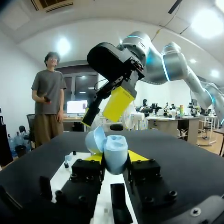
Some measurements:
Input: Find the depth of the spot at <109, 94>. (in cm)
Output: 23.3 cm
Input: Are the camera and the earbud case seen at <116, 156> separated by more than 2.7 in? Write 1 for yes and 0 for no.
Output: 1
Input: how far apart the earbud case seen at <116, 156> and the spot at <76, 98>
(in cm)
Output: 302.9 cm
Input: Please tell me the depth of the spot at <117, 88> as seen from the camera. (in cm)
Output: 11.7 cm
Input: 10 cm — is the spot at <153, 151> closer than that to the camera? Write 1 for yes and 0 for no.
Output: 0
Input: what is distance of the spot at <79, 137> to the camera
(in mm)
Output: 525 mm
